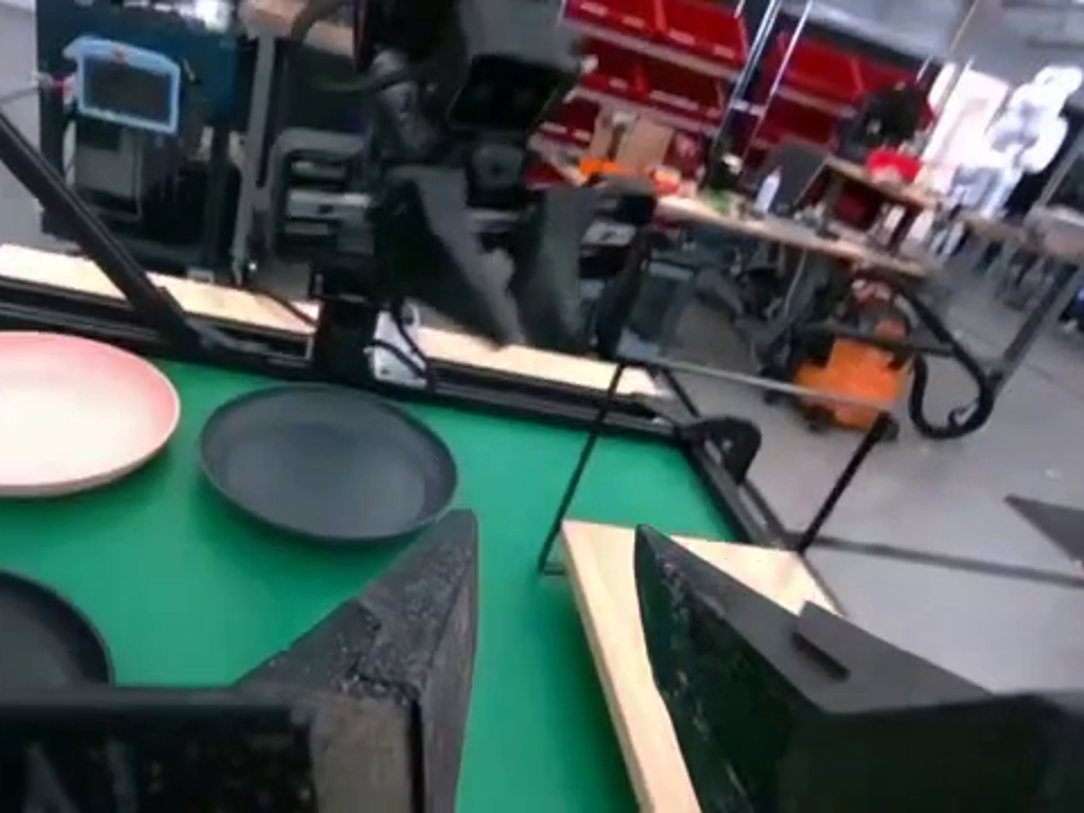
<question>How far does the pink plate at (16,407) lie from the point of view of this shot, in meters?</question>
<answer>about 0.513 meters</answer>
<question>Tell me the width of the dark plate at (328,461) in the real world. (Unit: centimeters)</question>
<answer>about 18.8 centimeters</answer>
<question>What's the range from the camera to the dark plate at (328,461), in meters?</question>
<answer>about 0.562 meters</answer>
